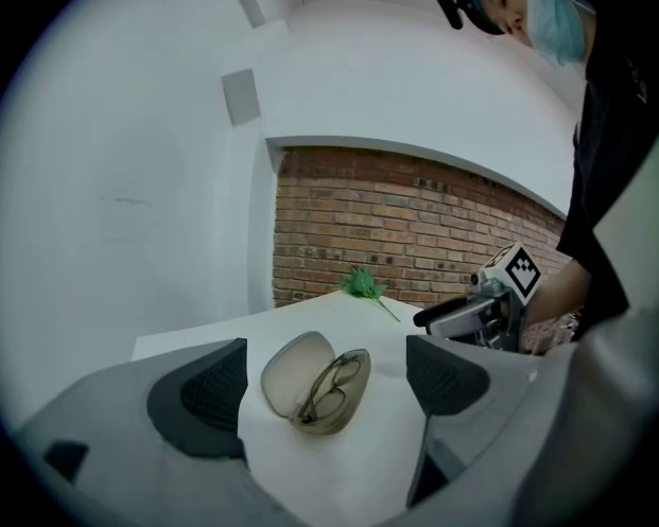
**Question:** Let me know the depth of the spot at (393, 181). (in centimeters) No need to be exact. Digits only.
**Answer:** 71

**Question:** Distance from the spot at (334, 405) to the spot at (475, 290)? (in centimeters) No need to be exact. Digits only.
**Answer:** 26

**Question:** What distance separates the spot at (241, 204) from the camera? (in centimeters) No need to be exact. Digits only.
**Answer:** 58

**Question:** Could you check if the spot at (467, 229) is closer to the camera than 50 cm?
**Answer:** no

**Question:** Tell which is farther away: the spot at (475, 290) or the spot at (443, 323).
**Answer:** spot at (475, 290)

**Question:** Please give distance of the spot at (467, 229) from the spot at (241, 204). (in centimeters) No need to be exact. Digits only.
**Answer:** 113

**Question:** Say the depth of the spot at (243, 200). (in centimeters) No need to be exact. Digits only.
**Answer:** 57

